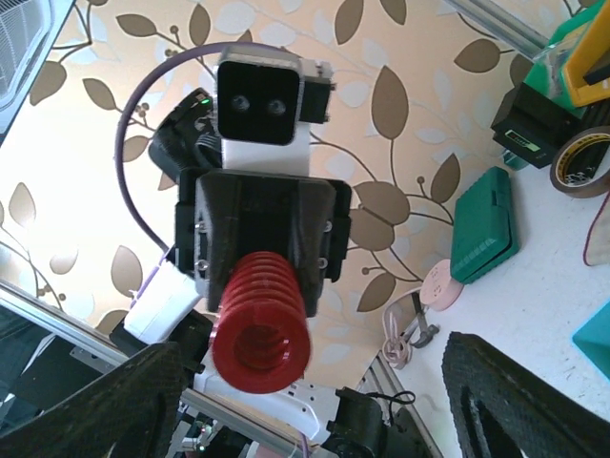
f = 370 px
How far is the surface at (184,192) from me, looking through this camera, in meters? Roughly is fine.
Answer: 0.21 meters, roughly.
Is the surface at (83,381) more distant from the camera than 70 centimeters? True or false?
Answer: True.
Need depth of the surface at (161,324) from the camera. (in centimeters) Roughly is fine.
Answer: Depth: 41 centimeters.
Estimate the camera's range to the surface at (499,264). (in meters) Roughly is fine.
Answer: 0.61 meters.
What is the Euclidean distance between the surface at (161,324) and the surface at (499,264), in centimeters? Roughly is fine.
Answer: My estimate is 52 centimeters.
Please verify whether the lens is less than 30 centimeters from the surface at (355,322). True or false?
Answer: False.
